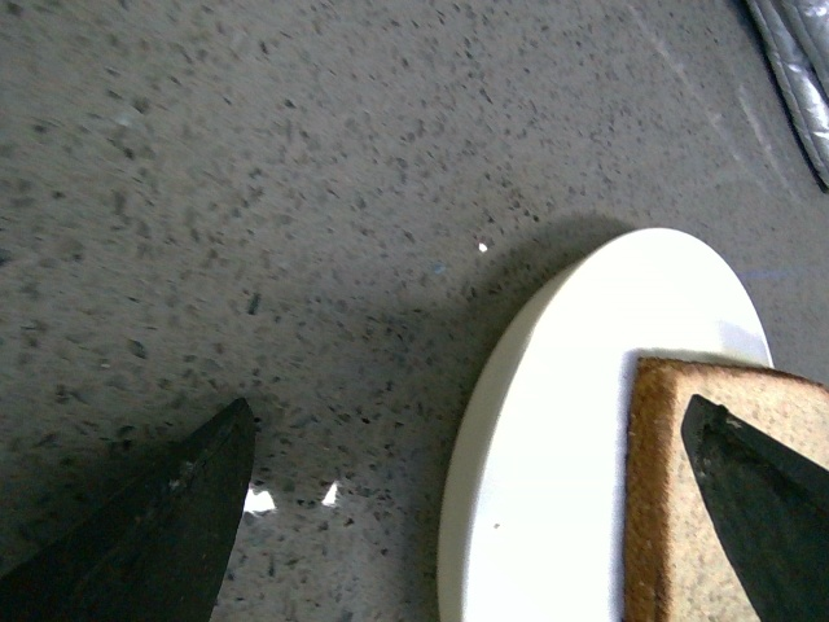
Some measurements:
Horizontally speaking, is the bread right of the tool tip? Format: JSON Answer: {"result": true}
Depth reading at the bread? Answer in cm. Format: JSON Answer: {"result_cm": 16.1}
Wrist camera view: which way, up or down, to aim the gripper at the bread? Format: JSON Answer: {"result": "down"}
